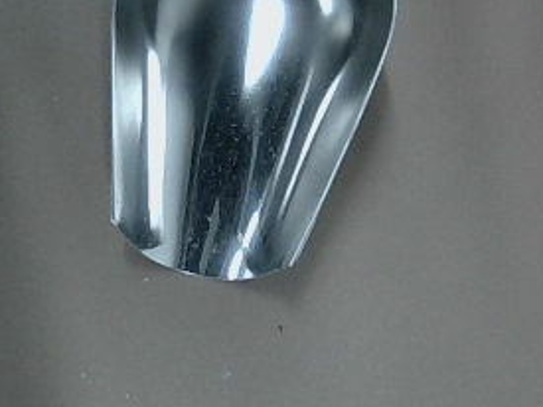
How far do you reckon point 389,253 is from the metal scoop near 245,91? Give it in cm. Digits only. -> 8.6
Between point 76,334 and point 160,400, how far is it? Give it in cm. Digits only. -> 4.1
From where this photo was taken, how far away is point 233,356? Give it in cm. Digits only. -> 34.9
